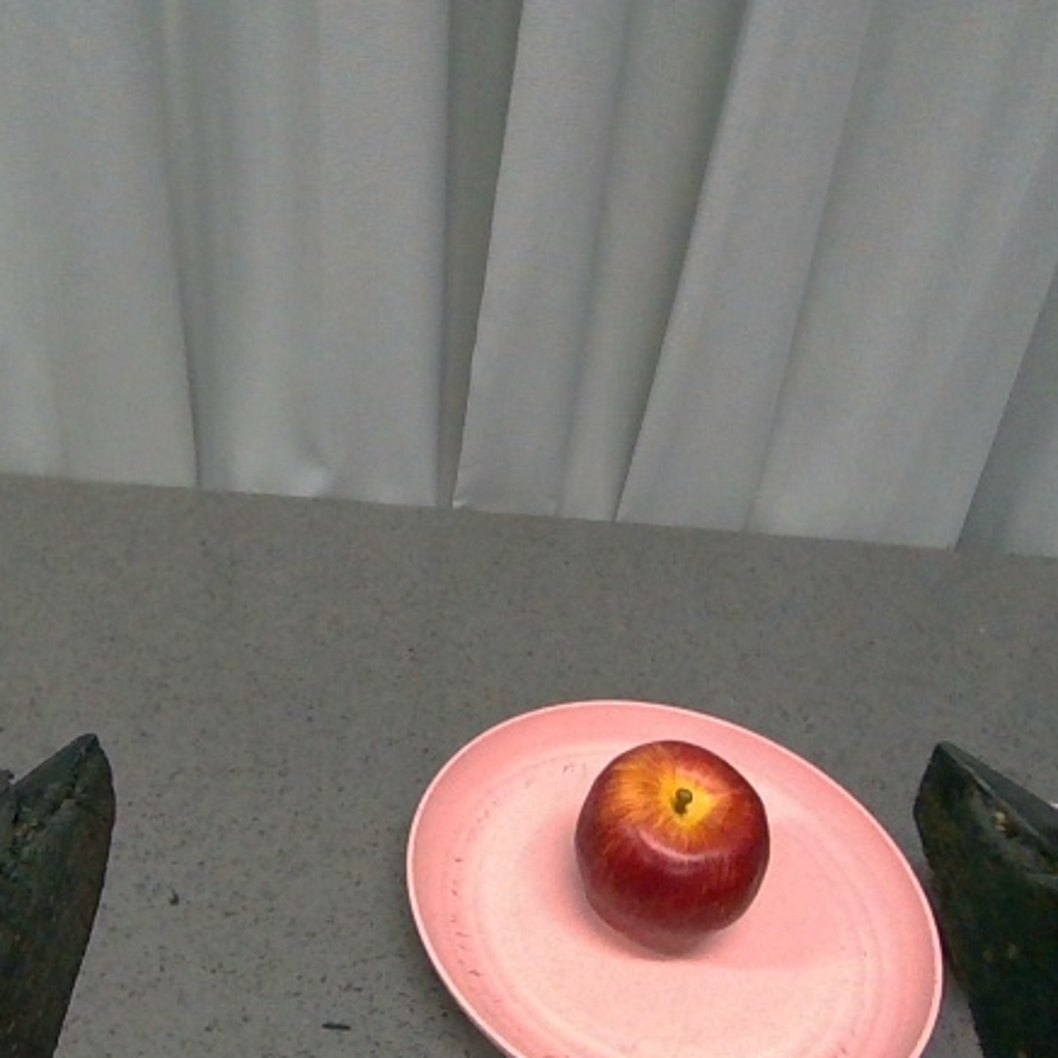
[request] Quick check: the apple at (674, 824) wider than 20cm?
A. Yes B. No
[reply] B
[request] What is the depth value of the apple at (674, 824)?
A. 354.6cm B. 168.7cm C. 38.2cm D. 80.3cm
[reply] C
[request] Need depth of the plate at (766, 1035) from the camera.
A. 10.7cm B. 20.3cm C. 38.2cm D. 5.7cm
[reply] C
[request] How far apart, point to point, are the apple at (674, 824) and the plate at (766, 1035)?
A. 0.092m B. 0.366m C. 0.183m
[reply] A
